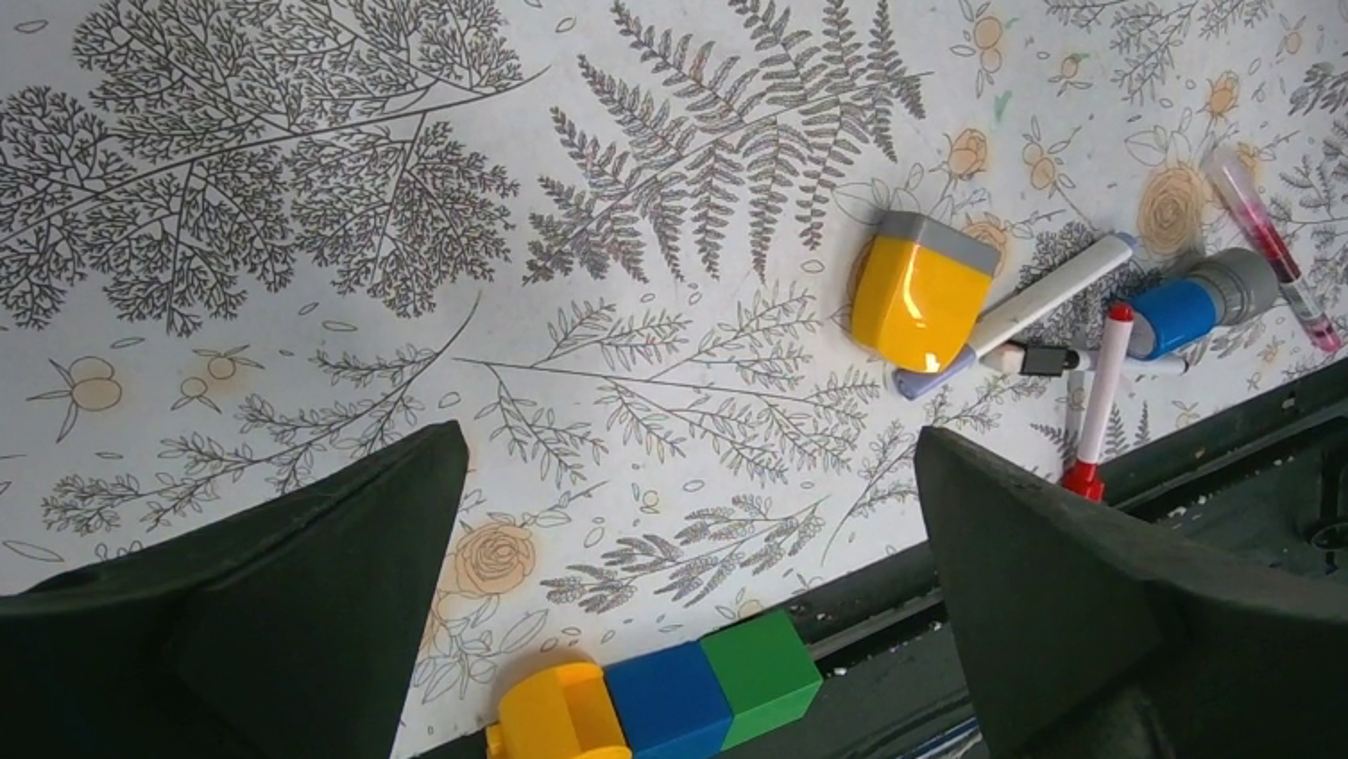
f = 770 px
- Could you estimate how far the yellow eraser located at (929, 267) is from the camera? Answer in a sentence.
- The range from the camera to the yellow eraser located at (929, 267) is 27 centimeters.
- What's the actual width across the yellow eraser located at (929, 267)? Answer in a sentence.
- A grasp on the yellow eraser located at (929, 267) requires a jaw opening of about 5 centimeters.
- How far into the scene is the yellow block located at (554, 731), counting from the camera? Answer in a sentence.
- The distance from the camera to the yellow block located at (554, 731) is 25 centimeters.
